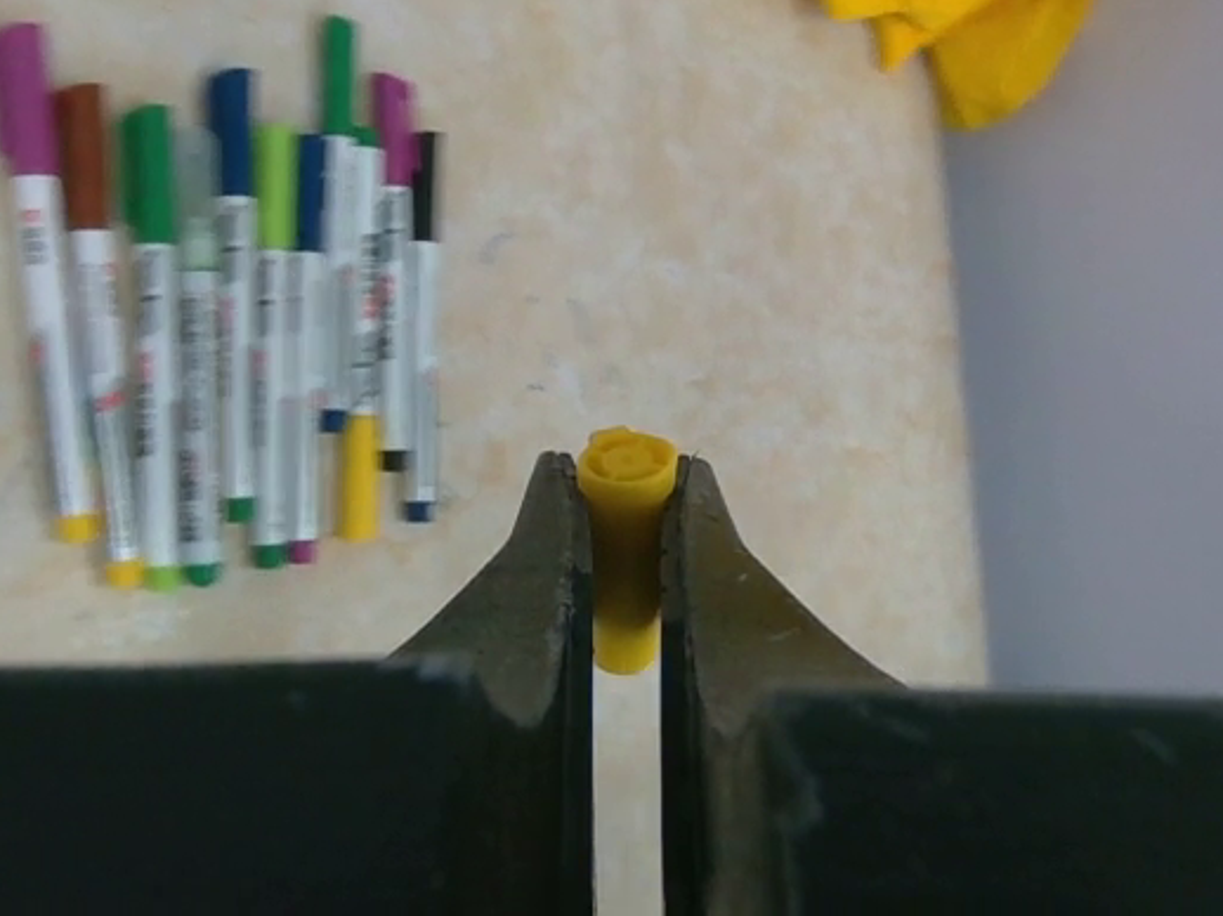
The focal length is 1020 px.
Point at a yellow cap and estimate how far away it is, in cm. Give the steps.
Position in the image: (362, 426)
Edges: (358, 416), (358, 541)
Apparent span = 541 - 416 = 125 px
Actual span ~ 4.1 cm
Distance from the camera = focal length * actual span / apparent span = 1020 * 4.1 / 125 = 33.5 cm
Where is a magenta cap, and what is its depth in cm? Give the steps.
Position in the image: (15, 48)
Edges: (12, 24), (29, 174)
Apparent span = sqrt((29 - 12)**2 + (174 - 24)**2) = 151 px
Actual span ~ 4.0 cm
Distance from the camera = focal length * actual span / apparent span = 1020 * 4.0 / 151 = 27.0 cm
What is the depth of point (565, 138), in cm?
43.9
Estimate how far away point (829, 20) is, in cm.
61.8
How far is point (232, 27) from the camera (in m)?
0.328
